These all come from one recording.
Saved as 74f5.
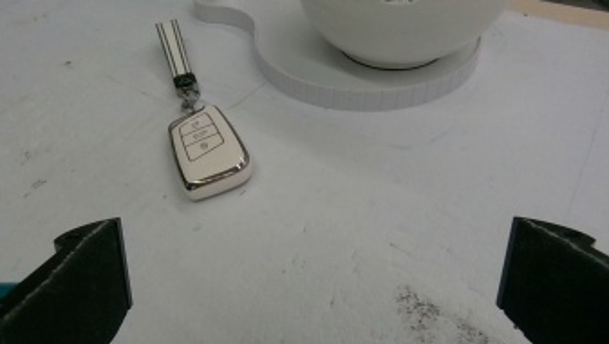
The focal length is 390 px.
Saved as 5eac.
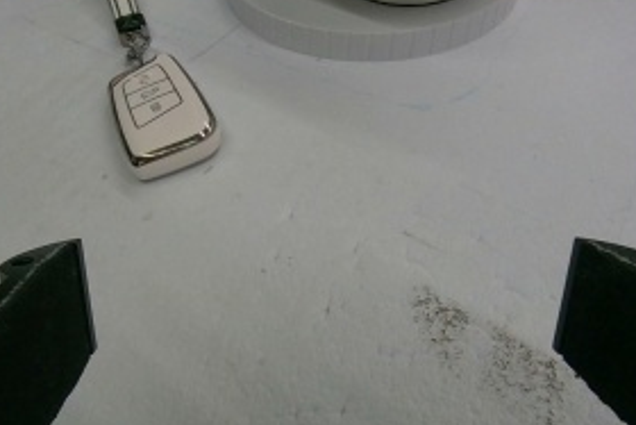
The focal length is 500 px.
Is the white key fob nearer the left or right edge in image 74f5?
Left.
